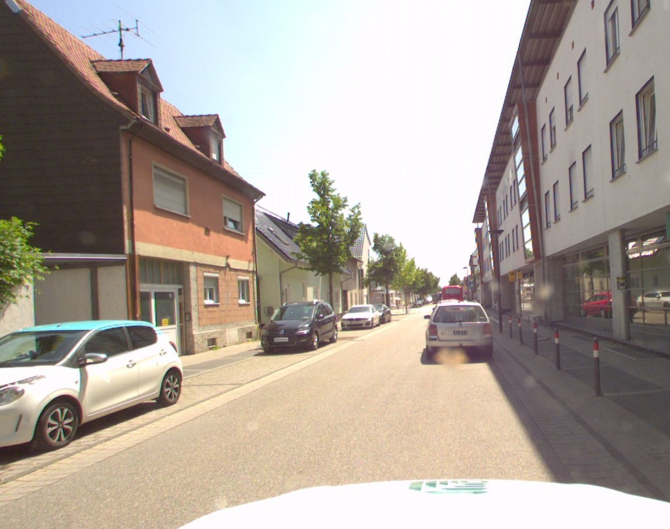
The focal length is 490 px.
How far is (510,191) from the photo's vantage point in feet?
101

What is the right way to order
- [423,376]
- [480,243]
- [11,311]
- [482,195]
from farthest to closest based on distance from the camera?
1. [480,243]
2. [482,195]
3. [11,311]
4. [423,376]

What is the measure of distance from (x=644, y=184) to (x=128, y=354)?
9.94 meters

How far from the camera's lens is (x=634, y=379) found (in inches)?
279

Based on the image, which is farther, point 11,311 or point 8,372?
point 11,311

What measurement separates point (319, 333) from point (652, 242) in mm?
11249

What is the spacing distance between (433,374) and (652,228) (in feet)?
24.5

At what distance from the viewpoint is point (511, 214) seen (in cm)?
3063

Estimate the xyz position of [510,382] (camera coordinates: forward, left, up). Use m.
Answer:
(8.06, -3.08, -2.02)

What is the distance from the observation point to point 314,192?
22.6m

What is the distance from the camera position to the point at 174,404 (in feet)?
29.1

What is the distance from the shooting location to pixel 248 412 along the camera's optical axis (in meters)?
7.66

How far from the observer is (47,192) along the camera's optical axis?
628 inches

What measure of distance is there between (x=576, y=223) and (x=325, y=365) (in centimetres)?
912

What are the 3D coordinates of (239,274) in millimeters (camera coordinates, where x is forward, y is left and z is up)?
(23119, 3927, -484)

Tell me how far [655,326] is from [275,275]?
66.4 feet

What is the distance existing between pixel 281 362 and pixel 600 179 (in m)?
10.1

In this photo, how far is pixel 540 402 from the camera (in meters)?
6.44

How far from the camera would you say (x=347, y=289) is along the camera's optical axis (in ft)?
156

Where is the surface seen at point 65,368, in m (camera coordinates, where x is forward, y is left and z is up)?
(6.92, 3.22, -1.31)

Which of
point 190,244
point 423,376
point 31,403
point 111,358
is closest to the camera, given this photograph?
point 31,403

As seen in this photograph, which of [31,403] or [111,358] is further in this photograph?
[111,358]

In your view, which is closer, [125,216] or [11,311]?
[11,311]
